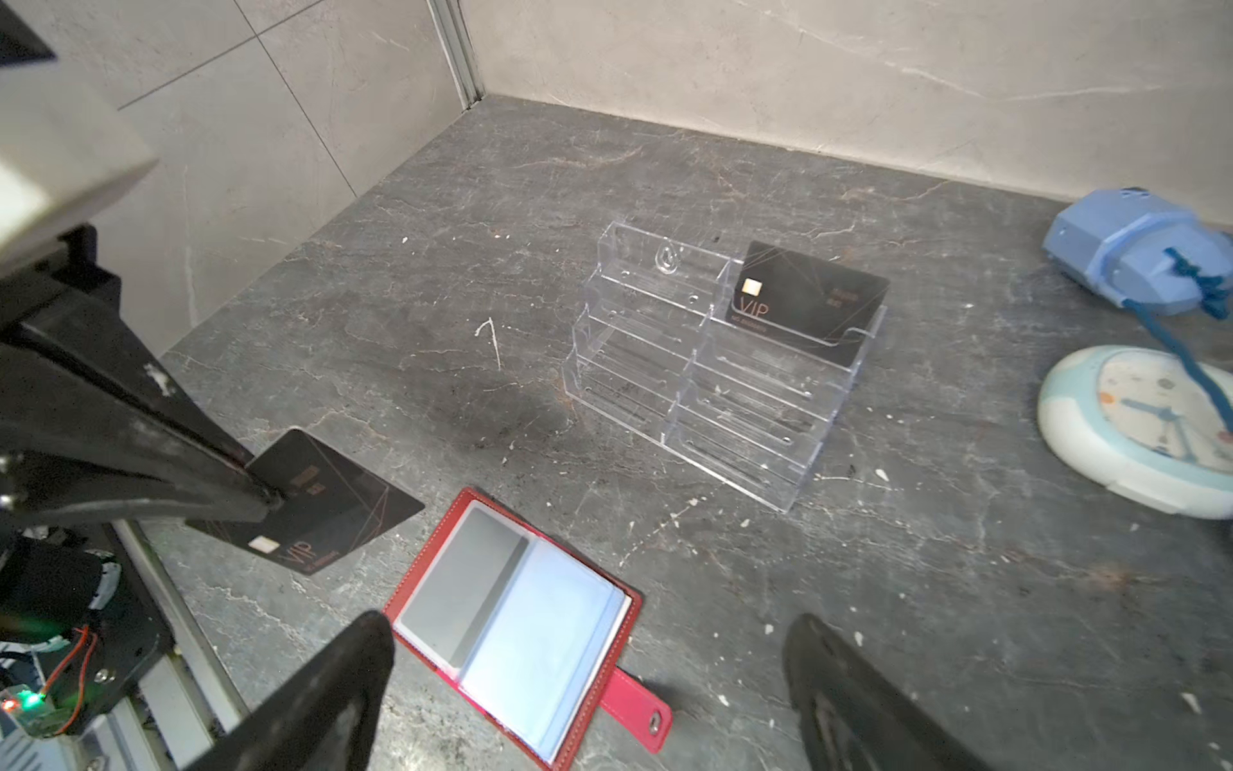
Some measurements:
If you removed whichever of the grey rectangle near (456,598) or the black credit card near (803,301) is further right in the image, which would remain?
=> The grey rectangle
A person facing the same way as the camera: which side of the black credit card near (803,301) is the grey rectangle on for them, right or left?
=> Left
